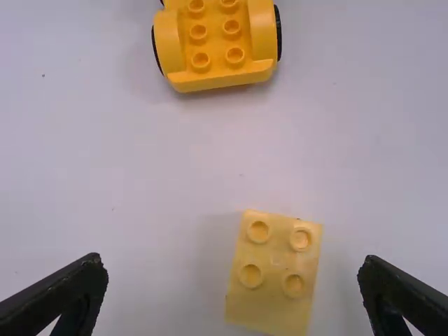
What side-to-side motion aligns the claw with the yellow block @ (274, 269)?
Right by 1.7cm

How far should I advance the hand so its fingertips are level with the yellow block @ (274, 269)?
0.7cm

